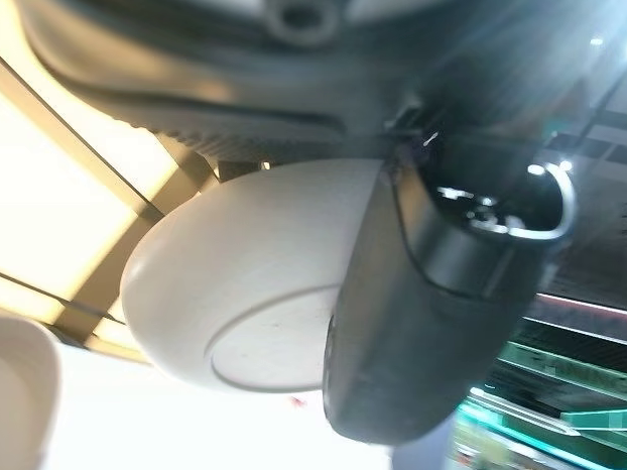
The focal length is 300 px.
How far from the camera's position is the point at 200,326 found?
0.346 ft

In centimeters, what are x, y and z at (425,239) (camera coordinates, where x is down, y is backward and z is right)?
(0.1, -5.4, 2.0)

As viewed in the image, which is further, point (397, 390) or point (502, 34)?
point (397, 390)

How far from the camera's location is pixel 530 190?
59 mm

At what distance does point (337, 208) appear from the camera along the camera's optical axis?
7.1cm

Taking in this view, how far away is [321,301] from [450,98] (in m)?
0.066

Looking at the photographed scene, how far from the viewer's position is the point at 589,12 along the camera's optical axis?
0.229 feet

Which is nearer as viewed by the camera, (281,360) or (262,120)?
(262,120)

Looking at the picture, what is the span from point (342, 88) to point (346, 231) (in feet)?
0.111

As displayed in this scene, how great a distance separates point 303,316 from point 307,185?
0.051 metres

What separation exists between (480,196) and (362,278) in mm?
34

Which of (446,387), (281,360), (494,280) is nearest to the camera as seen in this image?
(494,280)

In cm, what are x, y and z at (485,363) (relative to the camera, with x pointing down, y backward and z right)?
(2.6, -5.9, 3.5)

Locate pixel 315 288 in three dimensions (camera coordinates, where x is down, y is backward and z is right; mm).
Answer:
(17, -93, 0)

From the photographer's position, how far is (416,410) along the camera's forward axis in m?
0.077

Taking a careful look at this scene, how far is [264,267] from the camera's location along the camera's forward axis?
89 mm

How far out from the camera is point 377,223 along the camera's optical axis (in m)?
0.066

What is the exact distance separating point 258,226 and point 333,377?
0.054 meters

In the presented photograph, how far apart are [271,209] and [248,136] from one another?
0.052 ft

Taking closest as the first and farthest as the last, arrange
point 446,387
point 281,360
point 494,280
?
1. point 494,280
2. point 446,387
3. point 281,360

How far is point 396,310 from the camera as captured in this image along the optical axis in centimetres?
6.6

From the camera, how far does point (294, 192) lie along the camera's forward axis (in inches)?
2.79

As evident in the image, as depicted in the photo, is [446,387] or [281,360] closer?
[446,387]
